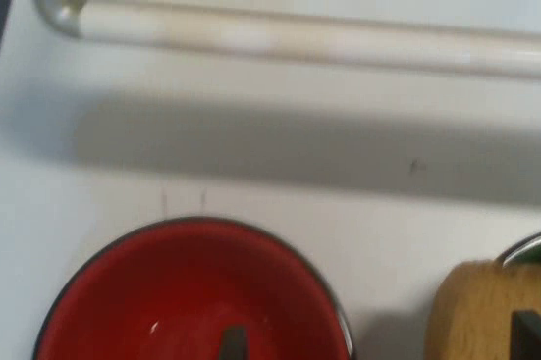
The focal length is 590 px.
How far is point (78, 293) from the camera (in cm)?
30.6
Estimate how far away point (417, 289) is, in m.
0.349
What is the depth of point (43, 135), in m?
0.370
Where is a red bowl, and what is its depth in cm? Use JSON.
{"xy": [188, 334], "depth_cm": 33.9}
